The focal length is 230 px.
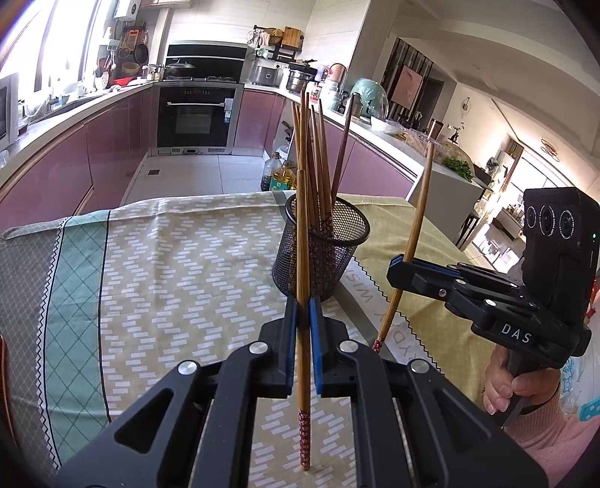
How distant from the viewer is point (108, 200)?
946 mm

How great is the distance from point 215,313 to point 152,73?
262.2 centimetres

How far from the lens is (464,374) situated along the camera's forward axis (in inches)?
8.44

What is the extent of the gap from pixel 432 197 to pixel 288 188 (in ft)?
3.583

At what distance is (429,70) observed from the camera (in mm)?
2716

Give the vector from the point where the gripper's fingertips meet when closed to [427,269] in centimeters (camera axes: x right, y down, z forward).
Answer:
(8.1, -1.8, 0.2)

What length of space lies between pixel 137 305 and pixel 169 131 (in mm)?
2280

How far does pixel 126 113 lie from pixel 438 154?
1843 mm

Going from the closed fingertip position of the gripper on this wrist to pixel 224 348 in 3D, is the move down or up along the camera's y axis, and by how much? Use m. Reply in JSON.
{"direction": "down", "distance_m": 0.063}

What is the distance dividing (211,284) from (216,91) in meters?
2.188

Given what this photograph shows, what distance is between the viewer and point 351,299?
276 millimetres

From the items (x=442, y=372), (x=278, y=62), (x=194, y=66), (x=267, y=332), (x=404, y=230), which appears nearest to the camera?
(x=267, y=332)

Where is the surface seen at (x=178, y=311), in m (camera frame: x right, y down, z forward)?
(-0.124, 0.069, 0.202)

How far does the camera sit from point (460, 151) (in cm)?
182.9

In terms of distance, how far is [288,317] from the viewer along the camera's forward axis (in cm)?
10.0

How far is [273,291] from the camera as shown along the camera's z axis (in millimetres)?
258

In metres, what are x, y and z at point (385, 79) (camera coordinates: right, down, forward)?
(1.252, -2.434, 2.634)

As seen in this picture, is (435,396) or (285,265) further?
(285,265)

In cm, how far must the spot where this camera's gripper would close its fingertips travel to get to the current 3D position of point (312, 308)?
2.3

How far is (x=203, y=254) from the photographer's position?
267 mm

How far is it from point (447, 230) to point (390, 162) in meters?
0.504

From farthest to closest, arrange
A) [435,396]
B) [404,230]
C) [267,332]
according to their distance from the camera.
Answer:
[404,230], [267,332], [435,396]

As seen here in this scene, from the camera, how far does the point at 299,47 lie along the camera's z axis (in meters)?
1.986

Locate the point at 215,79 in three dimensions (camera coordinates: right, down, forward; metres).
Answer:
(-0.847, -1.612, 1.733)

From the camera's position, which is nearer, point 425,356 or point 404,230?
point 425,356

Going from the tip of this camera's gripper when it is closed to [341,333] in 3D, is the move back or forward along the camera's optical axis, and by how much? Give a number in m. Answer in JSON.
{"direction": "back", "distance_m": 0.038}

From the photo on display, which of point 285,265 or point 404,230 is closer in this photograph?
point 285,265
